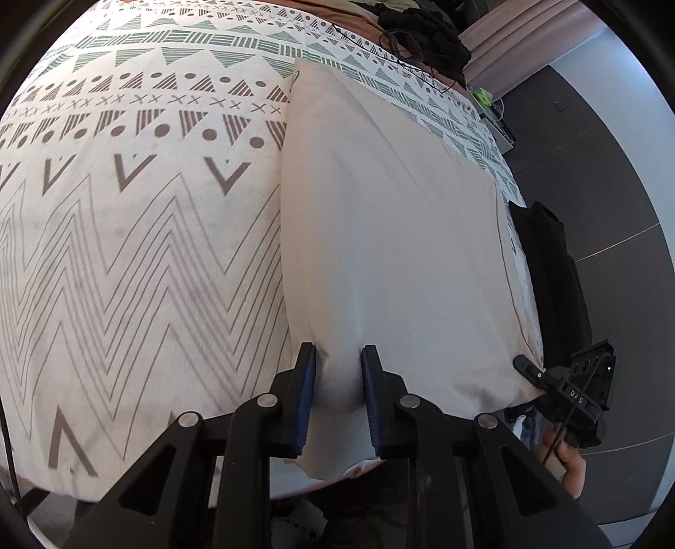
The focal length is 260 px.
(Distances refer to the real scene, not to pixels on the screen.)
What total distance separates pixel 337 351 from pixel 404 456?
6.2 centimetres

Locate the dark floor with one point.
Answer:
(611, 168)

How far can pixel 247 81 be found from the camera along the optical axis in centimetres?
23.0

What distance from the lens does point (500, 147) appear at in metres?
1.282

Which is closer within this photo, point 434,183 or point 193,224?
point 193,224

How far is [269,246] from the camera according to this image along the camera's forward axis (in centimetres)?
17.9

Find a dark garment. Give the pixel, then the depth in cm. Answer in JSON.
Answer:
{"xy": [553, 270], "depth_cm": 40.2}

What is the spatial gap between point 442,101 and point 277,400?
2.664 feet

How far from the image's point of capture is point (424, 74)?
57.9 cm

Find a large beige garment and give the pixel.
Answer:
(392,236)

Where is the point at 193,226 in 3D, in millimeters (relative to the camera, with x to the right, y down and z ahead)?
(-96, -40, 154)

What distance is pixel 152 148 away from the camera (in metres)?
0.153

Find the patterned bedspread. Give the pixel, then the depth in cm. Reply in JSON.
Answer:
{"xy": [126, 253], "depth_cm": 12.5}

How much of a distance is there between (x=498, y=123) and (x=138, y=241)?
73.48 inches

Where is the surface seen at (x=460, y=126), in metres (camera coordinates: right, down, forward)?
(0.337, -0.426, 0.542)

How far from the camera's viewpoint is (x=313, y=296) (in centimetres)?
13.5

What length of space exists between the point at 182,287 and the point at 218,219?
0.179 ft

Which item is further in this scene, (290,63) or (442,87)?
(442,87)

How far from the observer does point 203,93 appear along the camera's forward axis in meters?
0.195

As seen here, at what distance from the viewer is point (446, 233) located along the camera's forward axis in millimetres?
266

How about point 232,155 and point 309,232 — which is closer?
point 309,232
